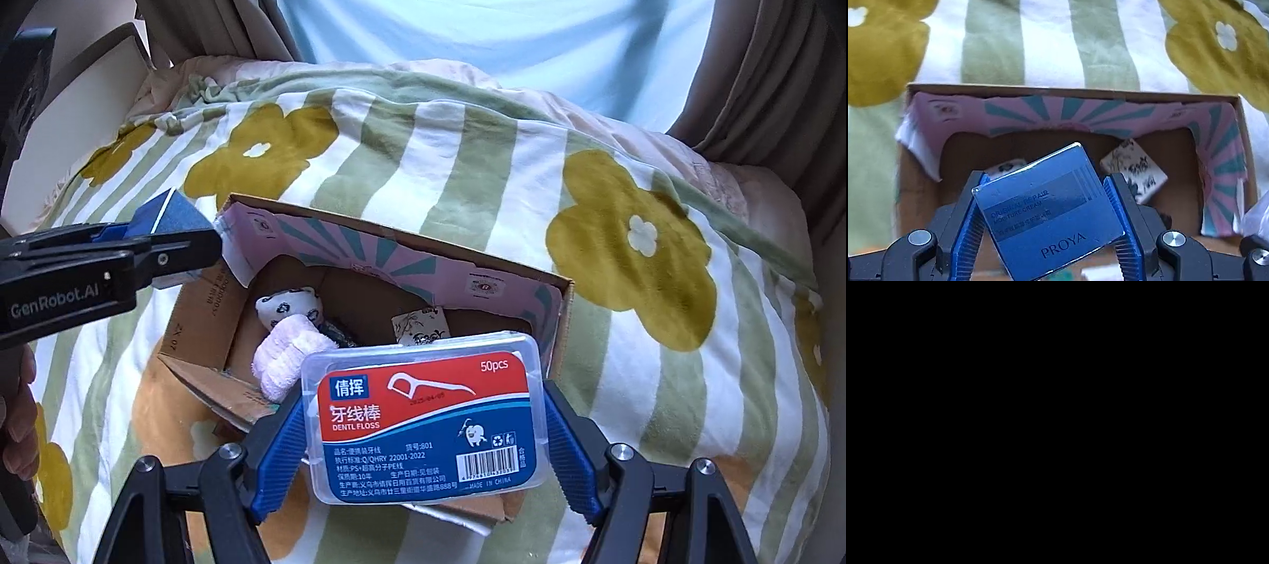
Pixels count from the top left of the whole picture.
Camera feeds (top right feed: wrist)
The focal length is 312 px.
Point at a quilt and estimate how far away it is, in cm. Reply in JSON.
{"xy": [857, 31], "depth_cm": 35.9}
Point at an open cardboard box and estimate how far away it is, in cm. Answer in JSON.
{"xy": [1246, 141], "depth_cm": 28.2}
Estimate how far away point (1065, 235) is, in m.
0.088
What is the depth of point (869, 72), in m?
0.343
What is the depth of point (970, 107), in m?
0.286
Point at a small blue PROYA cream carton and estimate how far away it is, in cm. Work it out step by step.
Position in the image: (1050, 214)
Edge pixels: (992, 240), (1103, 189)
Apparent size = sqrt((1103 - 992)^2 + (240 - 189)^2) = 122 px
Physical size ≈ 3.7 cm
Depth = focal length * physical size / apparent size = 312 * 3.7 / 122 = 9.5 cm
